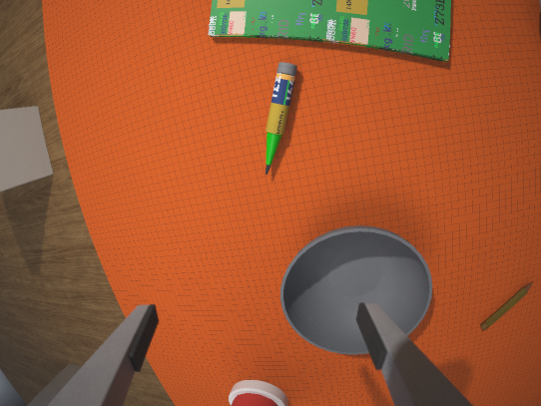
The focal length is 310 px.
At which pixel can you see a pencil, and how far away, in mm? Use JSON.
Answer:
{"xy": [506, 306], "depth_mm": 281}

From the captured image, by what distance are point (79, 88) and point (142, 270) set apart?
0.840 feet

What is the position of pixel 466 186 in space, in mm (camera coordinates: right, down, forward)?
(196, -16, 265)

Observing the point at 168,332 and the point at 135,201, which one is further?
the point at 168,332

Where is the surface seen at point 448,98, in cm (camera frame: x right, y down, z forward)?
(16.8, -9.8, 24.6)

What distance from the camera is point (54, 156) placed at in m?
1.20

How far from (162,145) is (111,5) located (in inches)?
7.56

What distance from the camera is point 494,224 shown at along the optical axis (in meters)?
0.27

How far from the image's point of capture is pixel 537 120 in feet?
0.74

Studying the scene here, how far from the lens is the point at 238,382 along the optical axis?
1.348ft

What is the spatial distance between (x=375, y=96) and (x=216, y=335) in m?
0.35

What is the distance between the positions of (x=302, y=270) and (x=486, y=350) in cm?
29.0

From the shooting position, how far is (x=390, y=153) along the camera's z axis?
274 millimetres

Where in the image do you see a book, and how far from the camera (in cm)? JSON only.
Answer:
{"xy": [336, 1], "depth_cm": 23.3}

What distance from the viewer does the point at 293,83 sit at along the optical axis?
266mm

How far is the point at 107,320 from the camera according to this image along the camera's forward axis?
1.44m

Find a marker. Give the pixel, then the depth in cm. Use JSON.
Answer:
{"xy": [278, 109], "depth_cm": 26.8}

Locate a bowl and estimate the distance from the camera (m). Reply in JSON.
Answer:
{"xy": [350, 281], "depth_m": 0.318}

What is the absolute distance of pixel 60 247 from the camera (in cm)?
136.7
